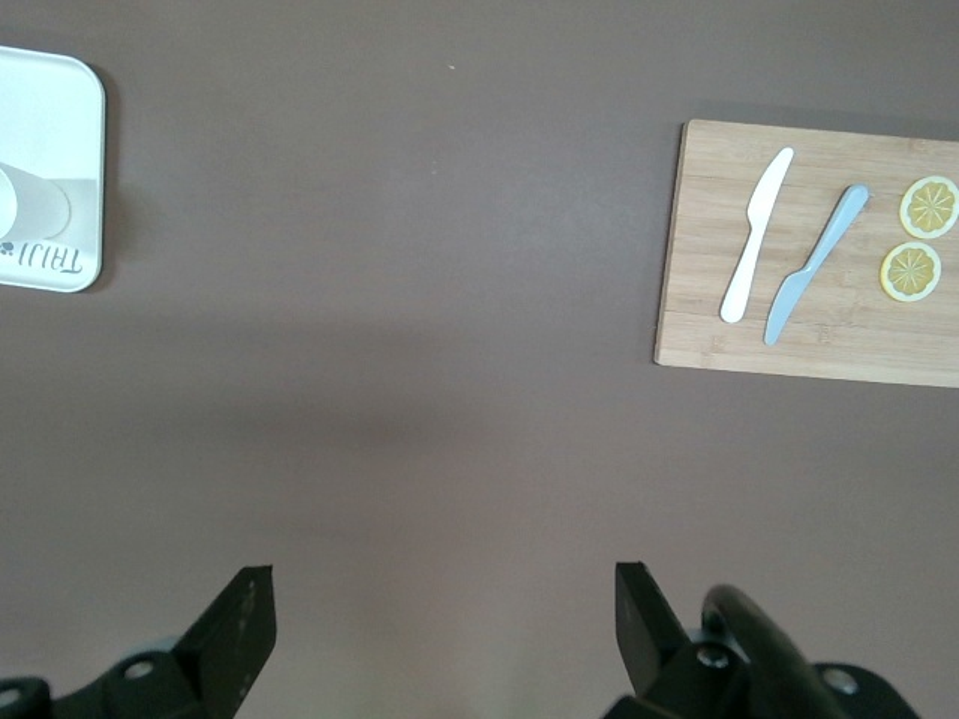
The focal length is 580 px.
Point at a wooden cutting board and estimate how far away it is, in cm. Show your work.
Position in the image: (847, 333)
Endpoints: (806, 375), (827, 132)
Apparent span = √((827 − 806)² + (375 − 132)²) = 244 px
Real span ≈ 23.7 cm
Depth = focal length × real span ÷ apparent span = 580 × 23.7 ÷ 244 = 56.3 cm
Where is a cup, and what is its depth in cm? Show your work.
Position in the image: (35, 205)
Endpoints: (35, 176), (35, 238)
Apparent span = 238 − 176 = 62 px
Real span ≈ 5.8 cm
Depth = focal length × real span ÷ apparent span = 580 × 5.8 ÷ 62 = 54.3 cm
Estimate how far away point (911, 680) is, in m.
0.662
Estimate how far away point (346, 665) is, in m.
0.650
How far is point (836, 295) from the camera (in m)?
0.575
